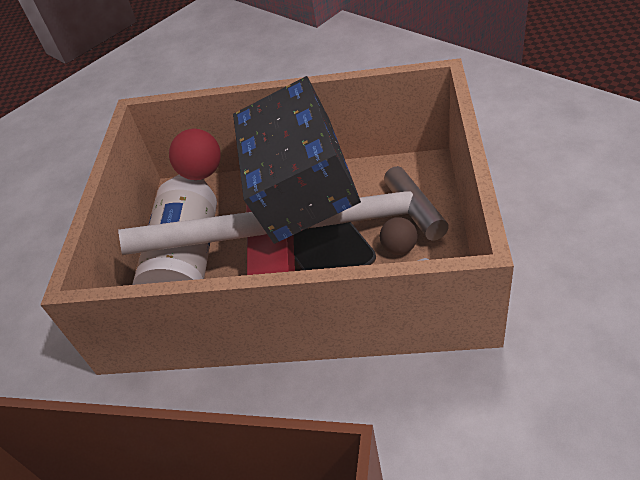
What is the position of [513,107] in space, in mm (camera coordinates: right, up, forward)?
(252, 172, 814)

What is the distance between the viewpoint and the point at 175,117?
74.4 cm

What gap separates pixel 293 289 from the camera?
1.712 ft

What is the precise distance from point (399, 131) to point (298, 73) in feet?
0.835

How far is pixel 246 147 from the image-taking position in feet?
2.090

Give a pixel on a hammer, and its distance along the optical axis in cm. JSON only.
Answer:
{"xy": [250, 227], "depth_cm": 62.9}

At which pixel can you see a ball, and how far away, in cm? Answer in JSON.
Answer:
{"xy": [398, 236], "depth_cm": 64.5}

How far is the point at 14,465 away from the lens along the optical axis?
0.498m

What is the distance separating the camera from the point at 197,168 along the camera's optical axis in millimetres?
675

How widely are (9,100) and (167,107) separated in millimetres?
1913

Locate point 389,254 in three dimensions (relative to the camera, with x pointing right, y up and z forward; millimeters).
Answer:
(75, -16, 675)

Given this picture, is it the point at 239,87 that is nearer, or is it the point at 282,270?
the point at 282,270

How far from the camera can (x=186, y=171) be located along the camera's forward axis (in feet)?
2.223

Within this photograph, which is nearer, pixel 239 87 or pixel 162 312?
pixel 162 312

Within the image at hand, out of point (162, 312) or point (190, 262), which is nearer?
point (162, 312)

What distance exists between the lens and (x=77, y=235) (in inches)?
23.40

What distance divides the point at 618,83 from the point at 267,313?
172.2 cm

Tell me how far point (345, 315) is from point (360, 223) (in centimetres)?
18.6

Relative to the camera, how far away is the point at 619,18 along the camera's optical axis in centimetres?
211.1
